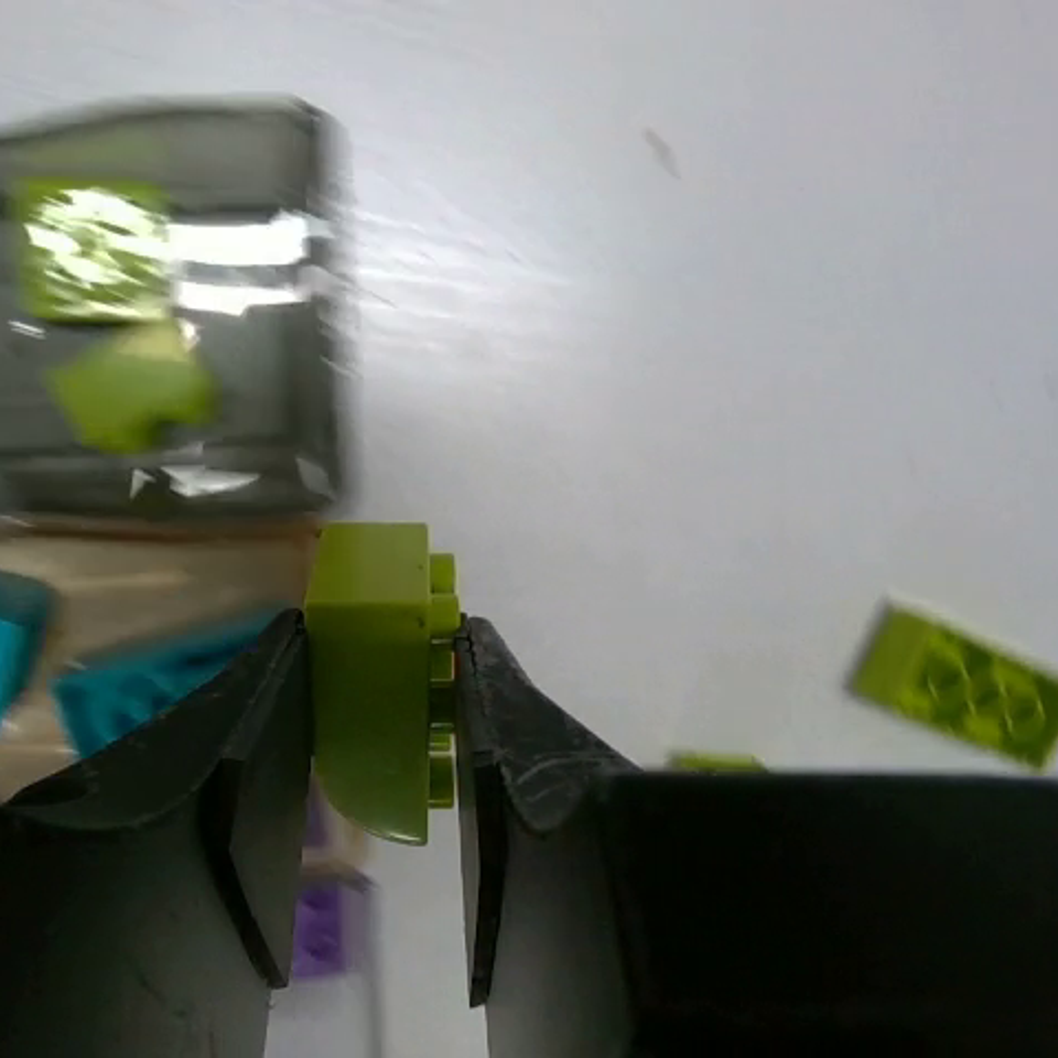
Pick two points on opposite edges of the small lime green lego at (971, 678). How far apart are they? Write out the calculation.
Actual size ≈ 3.1 cm
Edges: (948, 733), (987, 644)
Size in pixels = √((987 - 948)² + (733 - 644)²) = 97 px
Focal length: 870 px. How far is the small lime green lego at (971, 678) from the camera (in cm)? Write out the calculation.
Distance from the camera = focal length × actual size / size in pixels = 870 × 3.1 / 97 = 27.8 cm
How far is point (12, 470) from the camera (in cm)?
22.8
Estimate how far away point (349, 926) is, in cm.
25.4
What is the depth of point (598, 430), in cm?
25.2
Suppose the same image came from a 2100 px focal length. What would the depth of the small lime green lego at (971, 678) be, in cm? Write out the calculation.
Distance from the camera = focal length × actual size / size in pixels = 2100 × 3.1 / 97 = 67.1 cm
